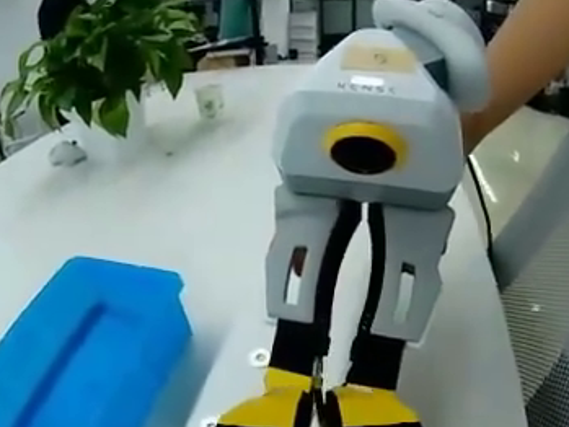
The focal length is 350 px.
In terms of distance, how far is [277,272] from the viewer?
153mm

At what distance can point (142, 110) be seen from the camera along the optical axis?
617 mm

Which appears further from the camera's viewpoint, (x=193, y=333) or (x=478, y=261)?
(x=478, y=261)

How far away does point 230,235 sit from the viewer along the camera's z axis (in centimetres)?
36.4

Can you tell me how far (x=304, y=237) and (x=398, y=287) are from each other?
1.89 inches

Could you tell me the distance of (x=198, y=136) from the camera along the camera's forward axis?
0.676 meters

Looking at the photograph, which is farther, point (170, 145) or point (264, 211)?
point (170, 145)

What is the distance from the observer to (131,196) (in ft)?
1.541

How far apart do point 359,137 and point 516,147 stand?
10.840ft

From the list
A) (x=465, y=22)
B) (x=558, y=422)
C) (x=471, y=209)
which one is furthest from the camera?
(x=471, y=209)

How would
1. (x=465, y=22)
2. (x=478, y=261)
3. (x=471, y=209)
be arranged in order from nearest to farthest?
1. (x=465, y=22)
2. (x=478, y=261)
3. (x=471, y=209)

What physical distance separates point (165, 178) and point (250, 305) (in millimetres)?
311

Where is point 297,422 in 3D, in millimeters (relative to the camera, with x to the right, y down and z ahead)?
(3, 59, 84)

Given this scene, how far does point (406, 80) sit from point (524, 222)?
0.850 feet

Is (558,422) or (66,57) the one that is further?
(66,57)

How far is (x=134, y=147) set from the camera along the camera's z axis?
25.83 inches

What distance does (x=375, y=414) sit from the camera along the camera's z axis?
81 mm

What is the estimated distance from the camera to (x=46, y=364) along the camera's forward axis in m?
0.210

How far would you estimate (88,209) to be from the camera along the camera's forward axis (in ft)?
1.474

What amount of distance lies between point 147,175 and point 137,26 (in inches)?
9.88

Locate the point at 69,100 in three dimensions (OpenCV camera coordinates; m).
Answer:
(-0.340, -0.181, 0.443)

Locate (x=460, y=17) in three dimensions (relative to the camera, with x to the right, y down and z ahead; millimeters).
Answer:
(64, -75, 101)

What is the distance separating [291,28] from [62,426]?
6490 millimetres
